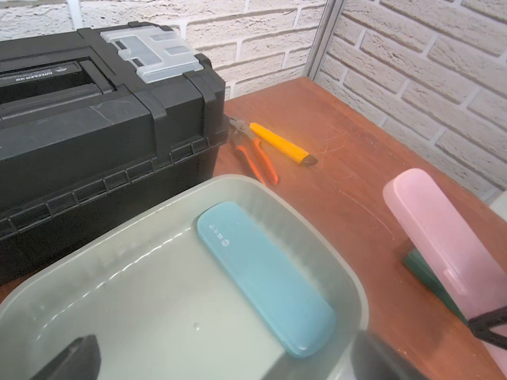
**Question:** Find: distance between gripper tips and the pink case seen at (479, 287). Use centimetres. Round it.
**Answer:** I'd put it at 30 cm.

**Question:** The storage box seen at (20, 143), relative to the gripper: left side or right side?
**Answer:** I'd say left.

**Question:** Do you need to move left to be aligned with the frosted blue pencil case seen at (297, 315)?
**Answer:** no

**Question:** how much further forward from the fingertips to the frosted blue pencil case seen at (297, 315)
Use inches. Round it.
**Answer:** Around 7 in forward.

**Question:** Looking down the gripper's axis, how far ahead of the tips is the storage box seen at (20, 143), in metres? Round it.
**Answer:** 0.17 m from the fingertips.

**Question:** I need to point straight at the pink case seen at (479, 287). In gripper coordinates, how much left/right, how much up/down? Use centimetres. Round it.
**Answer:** Aligning the claw with the pink case seen at (479, 287) in the tool frame takes 24 cm right and 11 cm down.

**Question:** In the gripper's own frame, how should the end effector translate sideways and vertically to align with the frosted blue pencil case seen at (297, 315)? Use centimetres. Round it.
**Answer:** The gripper should go 8 cm right and 19 cm down.

